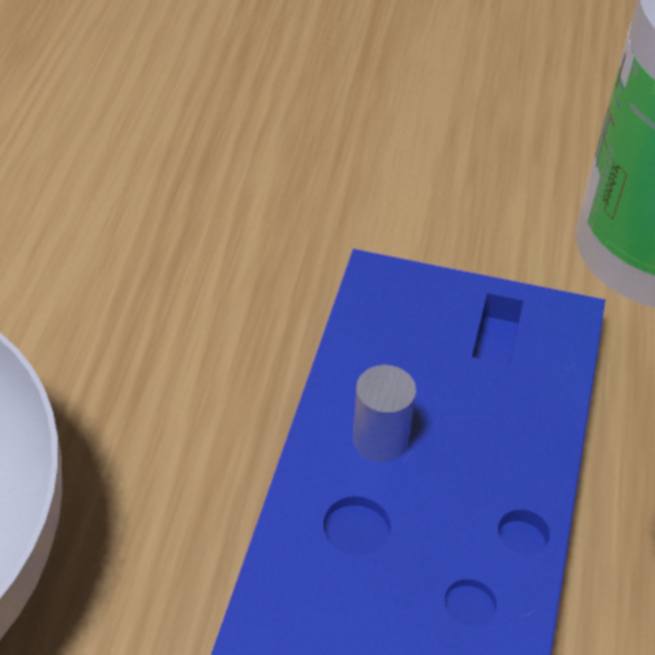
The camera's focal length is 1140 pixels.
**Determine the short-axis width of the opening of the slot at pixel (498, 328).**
around 0.012 m

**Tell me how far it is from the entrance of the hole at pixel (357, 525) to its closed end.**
around 0.005 m

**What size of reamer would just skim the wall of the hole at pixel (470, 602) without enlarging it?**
around 0.014 m

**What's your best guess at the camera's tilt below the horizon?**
around 50°

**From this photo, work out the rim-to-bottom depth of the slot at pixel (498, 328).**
around 0.012 m

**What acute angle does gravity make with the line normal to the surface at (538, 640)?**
around 0°

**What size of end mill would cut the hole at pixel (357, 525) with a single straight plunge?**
around 0.019 m

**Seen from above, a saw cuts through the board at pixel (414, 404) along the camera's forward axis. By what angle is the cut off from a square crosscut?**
around 75°

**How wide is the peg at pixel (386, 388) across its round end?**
around 0.017 m

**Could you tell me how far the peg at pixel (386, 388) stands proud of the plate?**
around 0.026 m

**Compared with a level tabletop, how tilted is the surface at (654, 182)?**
around 90°

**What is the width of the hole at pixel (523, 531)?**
around 0.014 m

